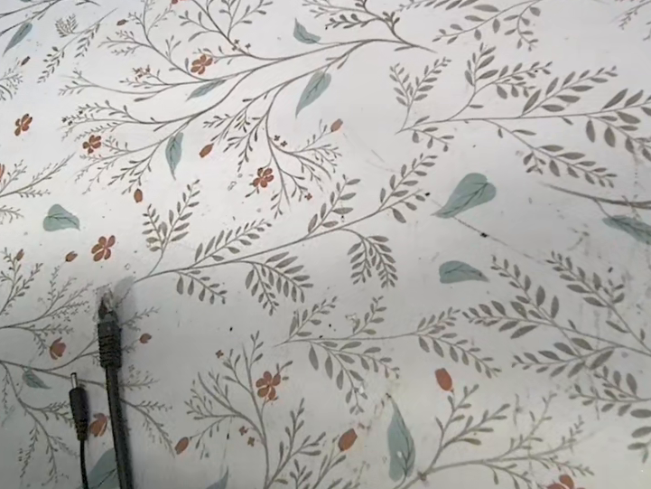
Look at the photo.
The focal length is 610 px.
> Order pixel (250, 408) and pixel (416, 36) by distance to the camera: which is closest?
Pixel (250, 408) is nearer the lens.
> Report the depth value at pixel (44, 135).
Looks like 43.1 cm.
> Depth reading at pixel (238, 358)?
The depth is 31.1 cm.
